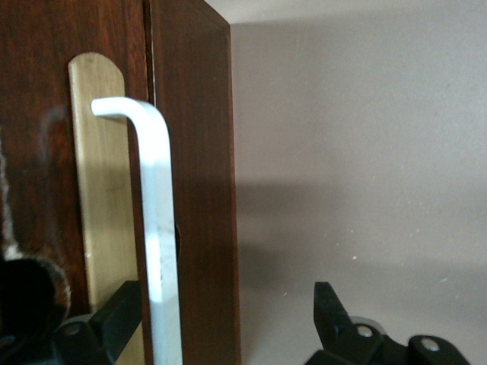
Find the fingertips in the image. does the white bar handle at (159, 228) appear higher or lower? The white bar handle at (159, 228) is higher in the image.
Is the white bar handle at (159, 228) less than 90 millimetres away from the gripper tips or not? yes
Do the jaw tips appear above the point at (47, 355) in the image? Yes.
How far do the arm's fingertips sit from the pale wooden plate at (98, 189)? Around 88 millimetres, I'd say.
